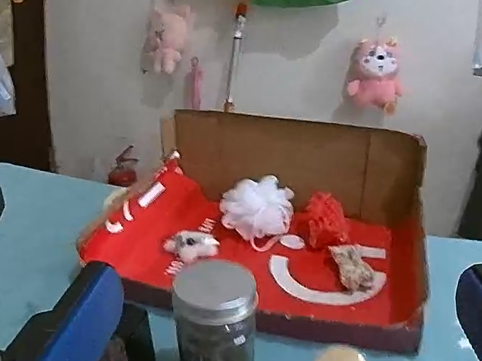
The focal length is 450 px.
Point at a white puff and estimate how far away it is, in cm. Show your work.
Position in the image: (258, 208)
Endpoints: (221, 218), (292, 206)
Span in pixels = √((292 − 221)² + (218 − 206)²) = 72 px
True span ≈ 9.2 cm
Distance from the camera = focal length × true span ÷ span in pixels = 450 × 9.2 ÷ 72 = 57.5 cm
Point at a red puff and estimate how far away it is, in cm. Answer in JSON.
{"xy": [327, 219], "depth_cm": 54.4}
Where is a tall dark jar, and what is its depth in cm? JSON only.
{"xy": [214, 343], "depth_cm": 27.6}
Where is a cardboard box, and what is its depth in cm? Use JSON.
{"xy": [291, 146], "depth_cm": 61.5}
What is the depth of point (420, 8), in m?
1.402
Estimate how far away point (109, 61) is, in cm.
173.3
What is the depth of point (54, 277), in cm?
45.8
